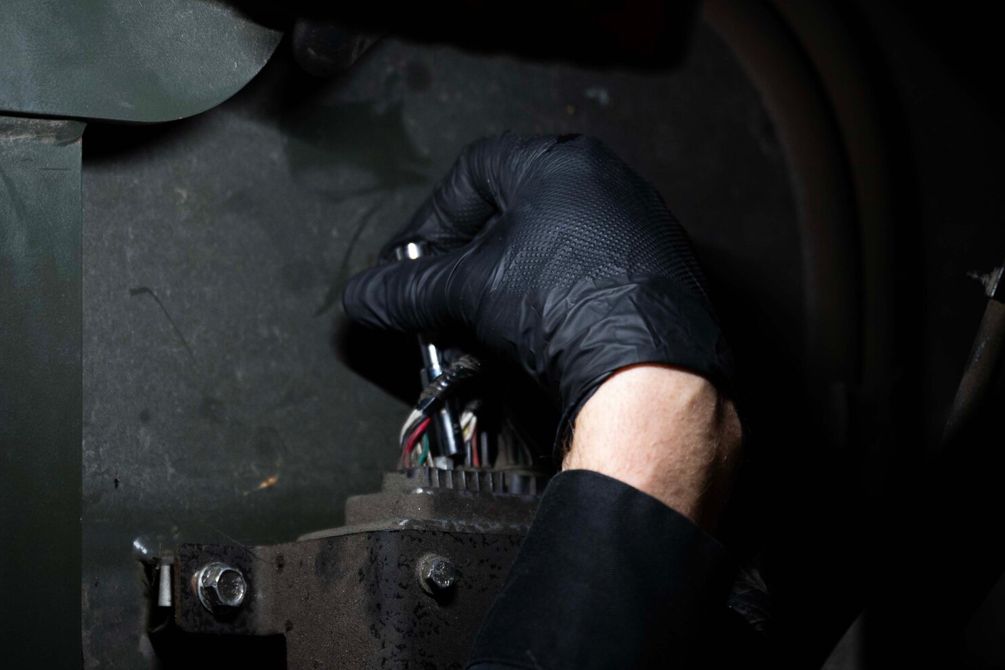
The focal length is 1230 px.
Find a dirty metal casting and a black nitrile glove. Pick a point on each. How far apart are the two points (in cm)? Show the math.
Dirty metal casting: pixel (367, 623), depth ≈ 56.0 cm
Black nitrile glove: pixel (550, 269), depth ≈ 57.4 cm
Offset in the image plane ≈ 18.4 cm
Depth offset = 57.4 − 56.0 = 1.4 cm
Distance = √(offset in the image plane² + depth offset²) = √(18.4² + 1.4²) = 18.5 cm
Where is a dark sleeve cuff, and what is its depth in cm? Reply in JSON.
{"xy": [619, 609], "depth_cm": 50.3}
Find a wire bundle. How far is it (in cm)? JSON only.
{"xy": [468, 424], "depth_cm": 66.5}
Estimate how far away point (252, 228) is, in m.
0.705
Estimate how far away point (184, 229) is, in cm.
68.6
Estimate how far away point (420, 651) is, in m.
0.559
